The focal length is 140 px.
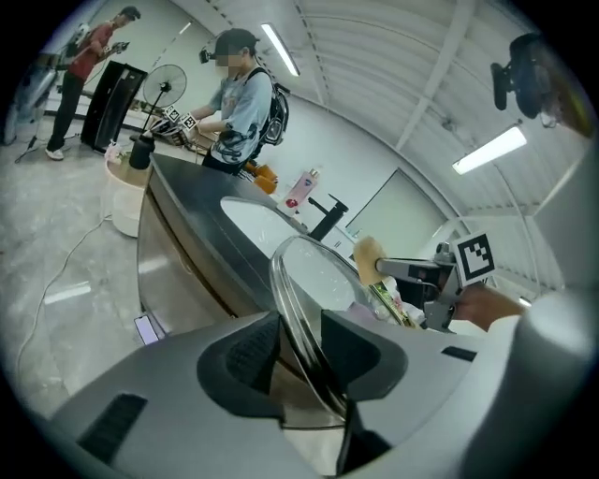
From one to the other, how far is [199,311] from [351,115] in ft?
12.102

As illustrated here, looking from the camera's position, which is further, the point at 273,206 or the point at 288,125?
the point at 288,125

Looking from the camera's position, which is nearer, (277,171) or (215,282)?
(215,282)

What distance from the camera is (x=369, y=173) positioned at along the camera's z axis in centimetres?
257.6

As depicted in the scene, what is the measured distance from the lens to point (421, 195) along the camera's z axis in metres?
2.351

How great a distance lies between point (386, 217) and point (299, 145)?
2.462m

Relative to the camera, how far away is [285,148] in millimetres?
2944

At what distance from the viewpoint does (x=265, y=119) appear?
74.1 centimetres

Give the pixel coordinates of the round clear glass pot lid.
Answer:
(323, 276)

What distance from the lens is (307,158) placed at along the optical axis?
2.857 m

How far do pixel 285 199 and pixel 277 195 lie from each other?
8.111 ft

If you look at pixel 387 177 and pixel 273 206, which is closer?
pixel 273 206

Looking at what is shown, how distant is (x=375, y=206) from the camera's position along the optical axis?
2.667 metres

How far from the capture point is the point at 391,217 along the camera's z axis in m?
2.608

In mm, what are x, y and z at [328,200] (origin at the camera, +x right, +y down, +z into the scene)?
(606, -864, 2885)

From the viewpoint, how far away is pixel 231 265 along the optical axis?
17.4 cm

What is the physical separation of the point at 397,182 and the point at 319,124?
6.996ft

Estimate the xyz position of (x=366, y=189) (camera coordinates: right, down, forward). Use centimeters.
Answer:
(137.7, -107.3, 264.9)
